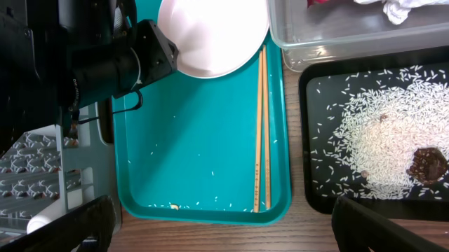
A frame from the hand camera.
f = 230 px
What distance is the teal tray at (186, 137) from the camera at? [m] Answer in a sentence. It's 0.379 m away.
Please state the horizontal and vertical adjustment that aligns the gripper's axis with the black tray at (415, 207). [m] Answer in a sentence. It's 0.233 m to the right and 0.133 m down.
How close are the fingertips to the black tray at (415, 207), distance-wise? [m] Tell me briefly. 0.301 m, roughly.
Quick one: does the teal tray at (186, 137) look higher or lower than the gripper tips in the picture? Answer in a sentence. The teal tray at (186, 137) is higher in the picture.
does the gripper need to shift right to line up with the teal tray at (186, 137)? no
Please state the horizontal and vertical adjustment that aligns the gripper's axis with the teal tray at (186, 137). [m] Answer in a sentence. The in-plane displacement from the gripper axis to the teal tray at (186, 137) amounts to 0.062 m to the left and 0.105 m down.
